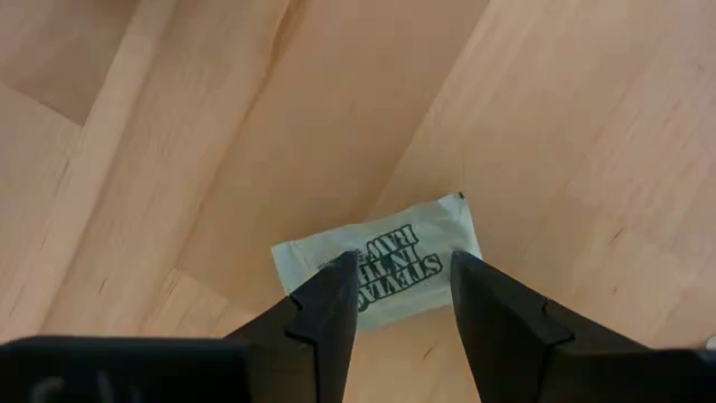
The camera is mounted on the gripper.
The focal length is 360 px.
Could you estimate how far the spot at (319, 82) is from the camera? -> 11.4 cm.
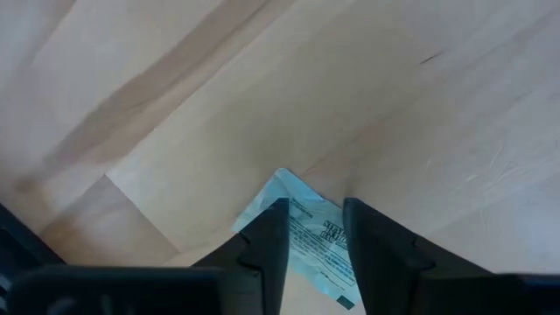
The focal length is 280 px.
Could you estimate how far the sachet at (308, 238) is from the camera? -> 11.6 cm.
